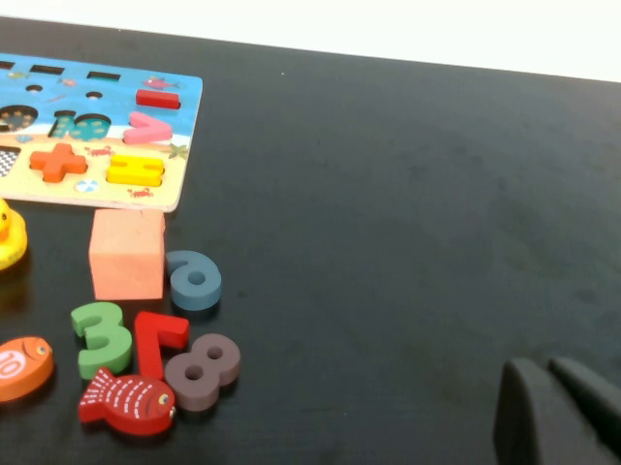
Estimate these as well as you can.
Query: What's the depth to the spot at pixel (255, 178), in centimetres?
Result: Approx. 36.3 centimetres.
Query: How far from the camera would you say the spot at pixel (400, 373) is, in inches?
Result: Approx. 10.8 inches.
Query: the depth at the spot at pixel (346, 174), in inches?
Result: Approx. 15.0 inches.
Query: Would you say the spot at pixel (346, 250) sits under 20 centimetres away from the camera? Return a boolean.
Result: False
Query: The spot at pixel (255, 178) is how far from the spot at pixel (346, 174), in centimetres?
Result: Approx. 6.1 centimetres.
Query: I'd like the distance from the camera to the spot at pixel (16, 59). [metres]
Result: Approx. 0.427 metres.
